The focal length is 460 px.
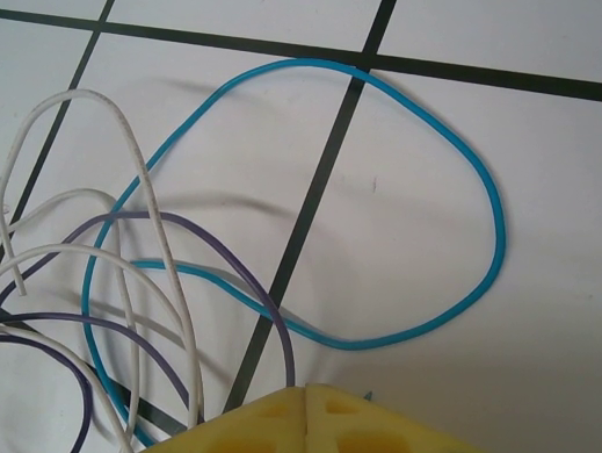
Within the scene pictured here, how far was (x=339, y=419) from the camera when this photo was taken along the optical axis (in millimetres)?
74

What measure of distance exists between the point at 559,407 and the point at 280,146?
82mm

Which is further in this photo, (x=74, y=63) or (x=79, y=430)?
(x=74, y=63)

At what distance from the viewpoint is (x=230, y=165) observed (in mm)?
122

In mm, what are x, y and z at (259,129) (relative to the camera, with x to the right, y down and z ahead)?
(-11, -25, 121)

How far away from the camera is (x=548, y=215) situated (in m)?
0.089

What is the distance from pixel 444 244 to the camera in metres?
0.096

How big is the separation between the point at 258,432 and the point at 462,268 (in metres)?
0.051

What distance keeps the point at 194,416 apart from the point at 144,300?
35 millimetres

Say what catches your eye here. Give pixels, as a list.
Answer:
- dark purple cable (263, 296)

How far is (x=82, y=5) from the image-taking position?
164 mm

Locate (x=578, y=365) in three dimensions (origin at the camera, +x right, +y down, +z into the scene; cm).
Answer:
(5.0, 2.5, 8.1)

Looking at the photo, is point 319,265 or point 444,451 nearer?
point 444,451

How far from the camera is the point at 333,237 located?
4.15 inches

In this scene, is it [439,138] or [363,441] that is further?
[439,138]

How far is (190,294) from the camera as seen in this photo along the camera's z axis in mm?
116

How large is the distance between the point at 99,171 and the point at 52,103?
0.033m

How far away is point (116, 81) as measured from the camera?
0.483 ft
